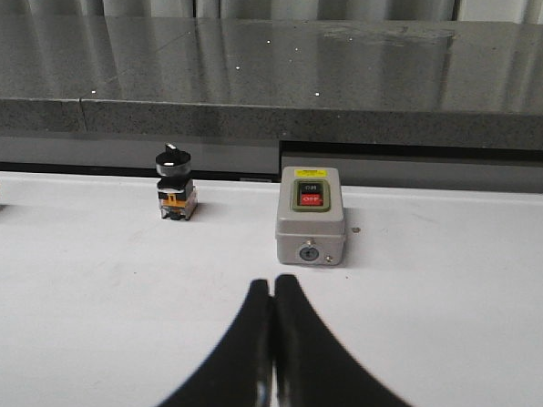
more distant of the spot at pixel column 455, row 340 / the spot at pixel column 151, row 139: The spot at pixel column 151, row 139
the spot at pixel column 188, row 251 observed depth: 16.5 inches
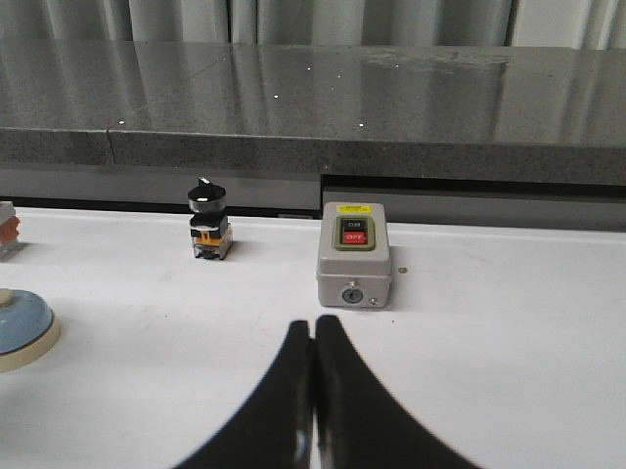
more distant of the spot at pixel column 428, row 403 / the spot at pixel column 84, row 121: The spot at pixel column 84, row 121
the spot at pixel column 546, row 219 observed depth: 20.2 inches
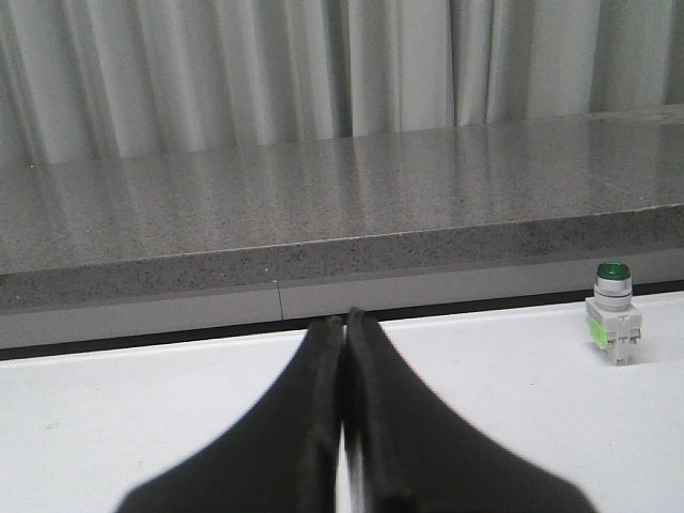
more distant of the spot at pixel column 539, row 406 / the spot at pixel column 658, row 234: The spot at pixel column 658, row 234
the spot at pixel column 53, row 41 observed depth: 41.1 inches
